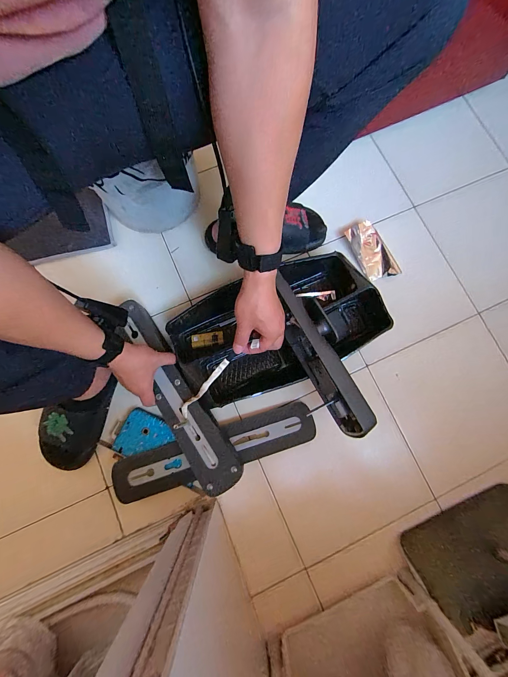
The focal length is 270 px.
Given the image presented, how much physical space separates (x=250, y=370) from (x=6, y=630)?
0.555 m

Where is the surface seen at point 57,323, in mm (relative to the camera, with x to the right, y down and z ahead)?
(-225, -18, 314)

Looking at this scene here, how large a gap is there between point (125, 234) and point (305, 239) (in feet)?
1.350

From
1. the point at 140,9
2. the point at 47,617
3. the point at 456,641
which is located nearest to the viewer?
the point at 140,9

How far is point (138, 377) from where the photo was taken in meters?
0.456

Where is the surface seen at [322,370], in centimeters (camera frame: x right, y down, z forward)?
(11.7, 5.5, 46.7)

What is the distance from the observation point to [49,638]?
17.16 inches

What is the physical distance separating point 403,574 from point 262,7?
0.796 m

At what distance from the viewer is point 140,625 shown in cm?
27.3

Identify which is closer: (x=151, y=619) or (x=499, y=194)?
(x=151, y=619)

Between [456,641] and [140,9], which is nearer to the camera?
[140,9]

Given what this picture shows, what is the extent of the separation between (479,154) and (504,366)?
0.589m

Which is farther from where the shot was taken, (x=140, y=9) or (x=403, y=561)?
(x=403, y=561)

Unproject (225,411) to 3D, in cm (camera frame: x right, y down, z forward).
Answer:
(-6.1, 15.5, 57.8)

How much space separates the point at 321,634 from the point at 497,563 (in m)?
0.364

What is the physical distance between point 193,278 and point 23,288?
37.0 cm

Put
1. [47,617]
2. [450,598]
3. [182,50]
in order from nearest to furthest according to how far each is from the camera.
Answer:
[182,50]
[47,617]
[450,598]

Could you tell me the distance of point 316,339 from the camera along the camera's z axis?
0.461 metres

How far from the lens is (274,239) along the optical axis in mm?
329

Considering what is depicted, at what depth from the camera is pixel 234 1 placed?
0.627 ft

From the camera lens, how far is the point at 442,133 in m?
0.835

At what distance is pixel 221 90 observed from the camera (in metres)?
0.231

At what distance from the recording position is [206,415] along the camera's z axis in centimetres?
49.9
